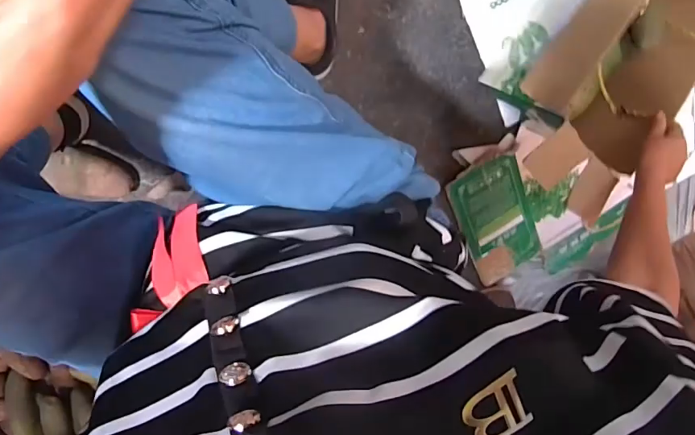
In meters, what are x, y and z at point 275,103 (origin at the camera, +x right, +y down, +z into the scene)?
(-0.051, -0.080, 0.341)

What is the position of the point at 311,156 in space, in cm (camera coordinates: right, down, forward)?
(-2.7, -4.5, 36.8)

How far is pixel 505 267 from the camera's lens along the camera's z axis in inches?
37.43

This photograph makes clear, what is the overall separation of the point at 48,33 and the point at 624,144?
70.1cm

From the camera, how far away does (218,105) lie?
310 mm

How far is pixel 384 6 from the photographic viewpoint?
0.68 m

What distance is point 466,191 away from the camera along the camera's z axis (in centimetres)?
85.3

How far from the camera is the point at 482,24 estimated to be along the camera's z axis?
72.0 cm

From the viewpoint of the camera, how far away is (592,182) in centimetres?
56.8

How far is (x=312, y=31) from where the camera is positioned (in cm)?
56.9

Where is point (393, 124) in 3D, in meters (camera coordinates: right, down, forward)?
(0.072, -0.146, 0.768)

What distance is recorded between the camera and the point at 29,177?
1.383 feet

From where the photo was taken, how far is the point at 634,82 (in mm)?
610
